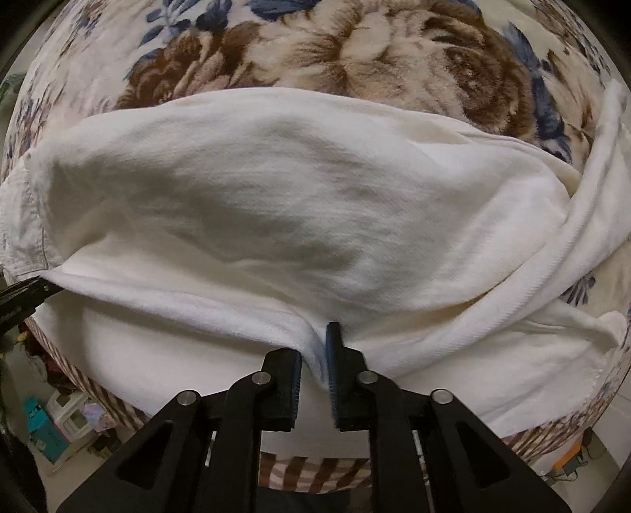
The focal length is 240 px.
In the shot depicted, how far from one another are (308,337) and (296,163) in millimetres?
65

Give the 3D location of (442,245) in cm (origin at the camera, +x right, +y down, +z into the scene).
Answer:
(5.1, -0.9, 8.5)

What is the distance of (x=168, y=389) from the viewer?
0.338ft

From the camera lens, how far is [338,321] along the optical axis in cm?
9.9

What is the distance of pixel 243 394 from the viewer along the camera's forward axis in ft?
0.209

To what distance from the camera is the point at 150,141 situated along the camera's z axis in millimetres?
68

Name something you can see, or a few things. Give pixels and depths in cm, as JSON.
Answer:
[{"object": "white pants", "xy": [276, 205], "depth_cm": 7.8}]

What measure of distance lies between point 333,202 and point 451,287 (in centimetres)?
5.9

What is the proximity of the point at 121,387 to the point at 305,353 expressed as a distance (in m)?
0.125

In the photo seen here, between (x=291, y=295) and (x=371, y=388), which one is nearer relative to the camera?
(x=371, y=388)

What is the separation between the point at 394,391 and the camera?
0.213 ft

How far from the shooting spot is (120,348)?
106 mm

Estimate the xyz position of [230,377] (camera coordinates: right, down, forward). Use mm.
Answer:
(-38, 51, 101)

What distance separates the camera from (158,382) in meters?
0.104

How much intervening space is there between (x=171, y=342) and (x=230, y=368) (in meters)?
0.035

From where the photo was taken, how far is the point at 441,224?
0.082 metres
